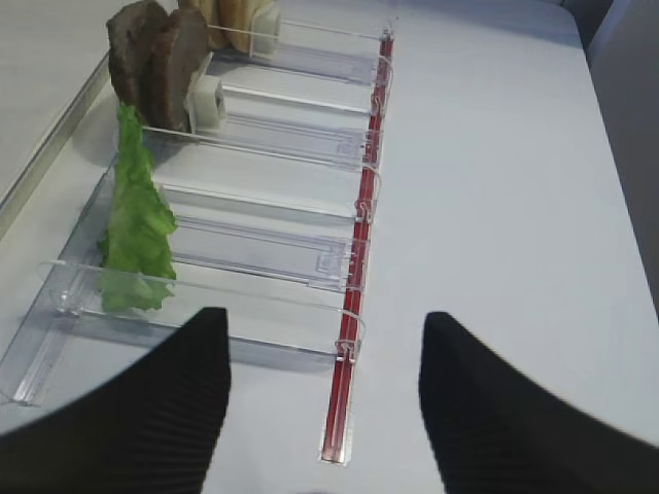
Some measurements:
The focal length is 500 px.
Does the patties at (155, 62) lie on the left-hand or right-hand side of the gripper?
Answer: Left
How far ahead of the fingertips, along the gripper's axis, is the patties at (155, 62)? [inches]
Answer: 8.9 in
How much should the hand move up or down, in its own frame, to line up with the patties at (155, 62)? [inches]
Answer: Up: 2.0 in
